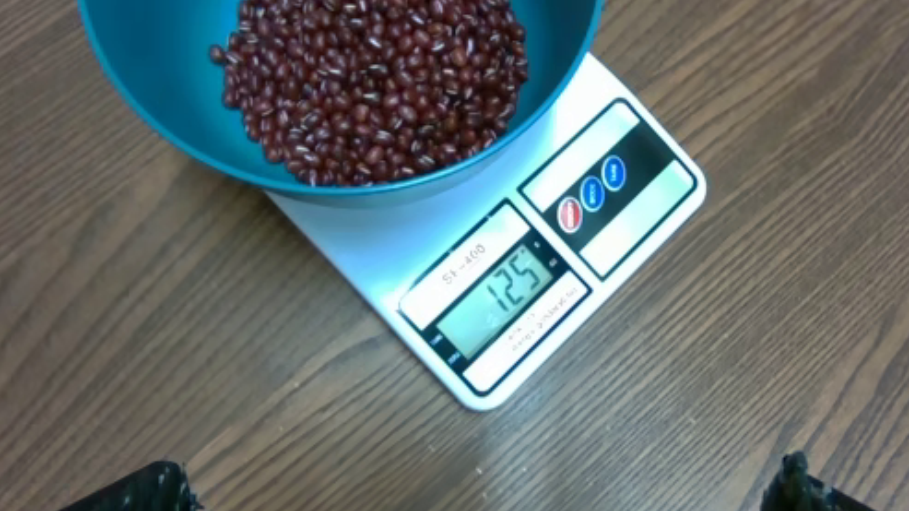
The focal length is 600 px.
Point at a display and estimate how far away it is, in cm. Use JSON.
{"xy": [509, 286], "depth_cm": 26.0}
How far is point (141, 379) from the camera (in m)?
0.259
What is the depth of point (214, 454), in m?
0.254
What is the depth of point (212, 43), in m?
0.241
